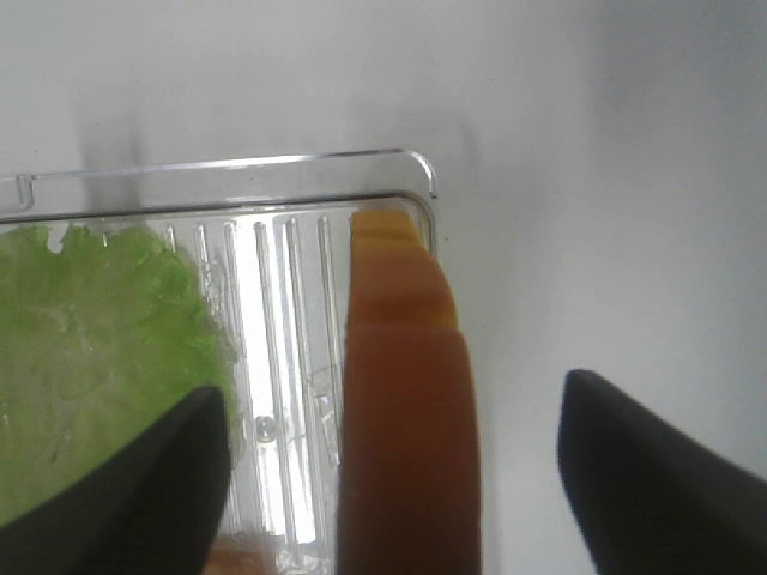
1. Select left or right: where is the lettuce near column 96, row 359 relative to the gripper in the picture?
A) left
B) right
A
2. Imagine someone sliding the lettuce near column 96, row 359 over to the crust near column 402, row 419. Right or left, in the image?
A) right
B) left
A
3. Would advancing the gripper 200 mm along its pointing direction carry the fingertips beyond the point level with the lettuce near column 96, row 359?
A) Yes
B) No
A
